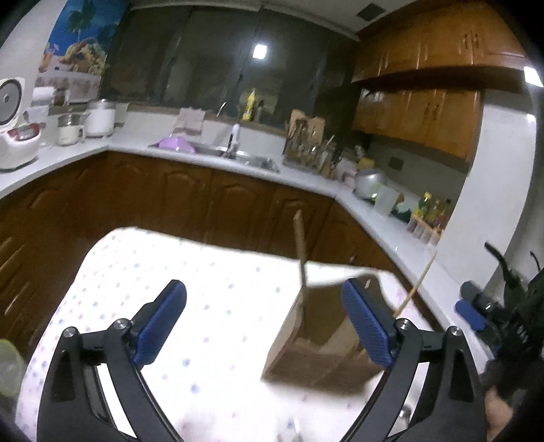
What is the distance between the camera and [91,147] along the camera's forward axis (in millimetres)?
845

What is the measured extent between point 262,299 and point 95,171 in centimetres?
118.0

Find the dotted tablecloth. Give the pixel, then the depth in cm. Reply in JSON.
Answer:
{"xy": [204, 306], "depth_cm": 32.6}

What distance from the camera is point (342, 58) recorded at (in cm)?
137.5

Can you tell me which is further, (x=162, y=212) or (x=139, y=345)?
(x=162, y=212)

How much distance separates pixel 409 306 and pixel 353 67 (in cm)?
199.4

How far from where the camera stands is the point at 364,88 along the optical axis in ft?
4.506

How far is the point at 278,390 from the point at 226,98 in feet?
6.034

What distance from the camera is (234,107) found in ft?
4.827

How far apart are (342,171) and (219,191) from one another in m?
1.084

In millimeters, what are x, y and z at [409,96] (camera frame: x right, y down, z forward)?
(908, -784, 874)

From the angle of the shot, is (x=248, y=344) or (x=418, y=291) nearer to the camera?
(x=248, y=344)

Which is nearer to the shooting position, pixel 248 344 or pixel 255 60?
pixel 248 344

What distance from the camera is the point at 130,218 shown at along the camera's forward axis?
1175 mm

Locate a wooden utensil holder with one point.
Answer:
(320, 343)

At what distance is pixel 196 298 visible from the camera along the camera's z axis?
13.19 inches

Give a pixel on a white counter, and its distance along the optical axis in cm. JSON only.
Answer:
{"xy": [384, 224], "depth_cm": 90.1}

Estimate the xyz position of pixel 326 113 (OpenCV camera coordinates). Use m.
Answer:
(0.560, -0.962, 1.595)

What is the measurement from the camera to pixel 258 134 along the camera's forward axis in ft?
4.967

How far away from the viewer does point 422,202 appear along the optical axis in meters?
0.968
